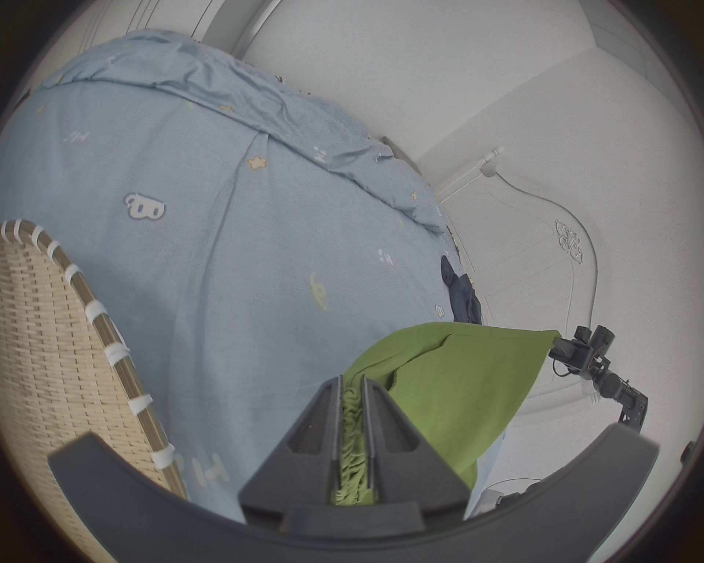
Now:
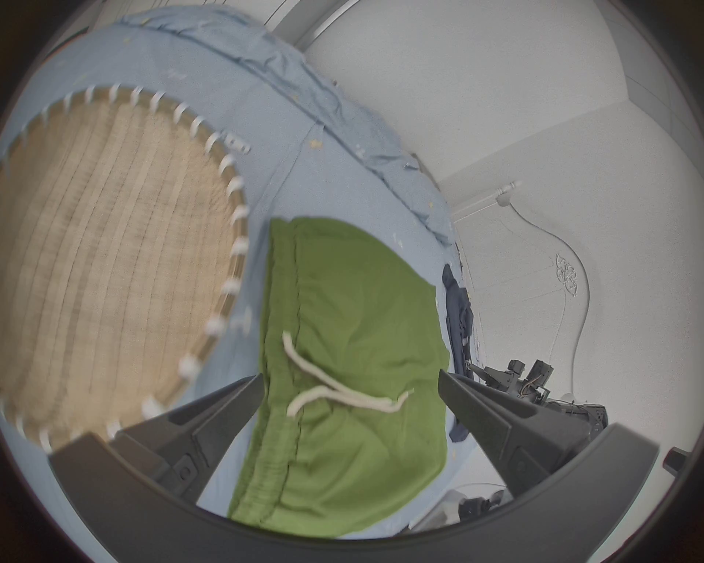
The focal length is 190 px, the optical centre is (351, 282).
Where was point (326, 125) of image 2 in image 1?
[271, 132]
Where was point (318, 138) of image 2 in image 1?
[261, 155]
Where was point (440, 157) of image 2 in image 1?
[412, 136]
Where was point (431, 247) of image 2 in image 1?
[423, 244]
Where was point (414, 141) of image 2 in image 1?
[382, 124]
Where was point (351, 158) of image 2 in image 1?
[310, 167]
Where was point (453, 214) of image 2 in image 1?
[438, 194]
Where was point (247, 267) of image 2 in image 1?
[195, 395]
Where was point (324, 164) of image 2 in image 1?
[272, 189]
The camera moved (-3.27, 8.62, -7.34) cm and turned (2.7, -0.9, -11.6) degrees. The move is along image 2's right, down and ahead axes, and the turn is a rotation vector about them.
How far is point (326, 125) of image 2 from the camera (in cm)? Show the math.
Match in image 1: (271, 132)
Lens distortion: too large to triangulate
Depth ≈ 40.5 cm
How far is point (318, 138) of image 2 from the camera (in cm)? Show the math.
Match in image 1: (261, 155)
Lens distortion: too large to triangulate
Depth ≈ 36.8 cm
